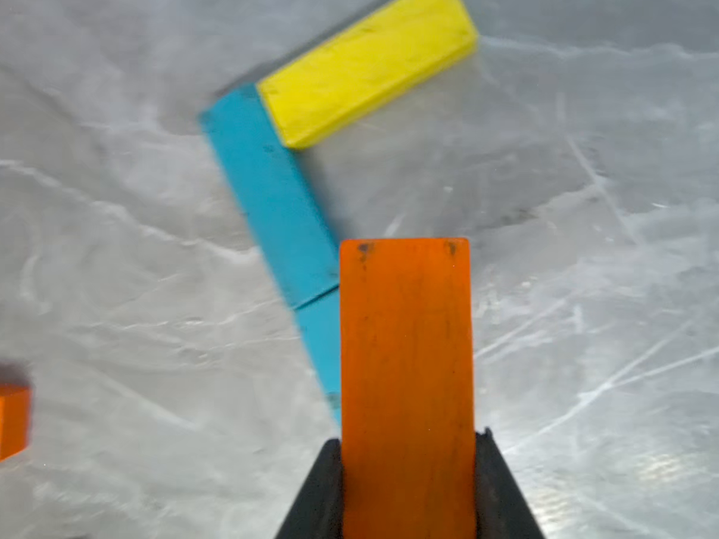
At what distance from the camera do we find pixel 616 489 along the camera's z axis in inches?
6.32

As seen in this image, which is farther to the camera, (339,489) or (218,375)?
(218,375)

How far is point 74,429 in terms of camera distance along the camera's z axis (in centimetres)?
22.0

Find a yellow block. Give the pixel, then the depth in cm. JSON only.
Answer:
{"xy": [366, 62], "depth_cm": 16.0}

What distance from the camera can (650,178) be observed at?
0.149 meters

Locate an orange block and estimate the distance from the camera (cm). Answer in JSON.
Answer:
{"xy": [407, 378], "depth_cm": 8.5}

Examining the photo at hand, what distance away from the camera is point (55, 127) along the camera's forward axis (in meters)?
0.215

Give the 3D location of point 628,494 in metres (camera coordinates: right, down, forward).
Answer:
(0.111, 0.086, 0.159)

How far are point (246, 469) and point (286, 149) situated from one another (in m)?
0.136

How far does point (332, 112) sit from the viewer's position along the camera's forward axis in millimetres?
165

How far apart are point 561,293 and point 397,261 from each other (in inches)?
4.27

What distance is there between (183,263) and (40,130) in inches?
3.89

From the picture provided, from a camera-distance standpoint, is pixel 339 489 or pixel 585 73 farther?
pixel 585 73

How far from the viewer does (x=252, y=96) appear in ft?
0.566

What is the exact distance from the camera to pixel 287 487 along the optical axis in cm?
19.6

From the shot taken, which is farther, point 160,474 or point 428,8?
point 160,474

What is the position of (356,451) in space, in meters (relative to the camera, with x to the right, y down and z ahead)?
(0.000, 0.034, 0.087)

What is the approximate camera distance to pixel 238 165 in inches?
6.94

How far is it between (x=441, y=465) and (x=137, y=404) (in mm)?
176
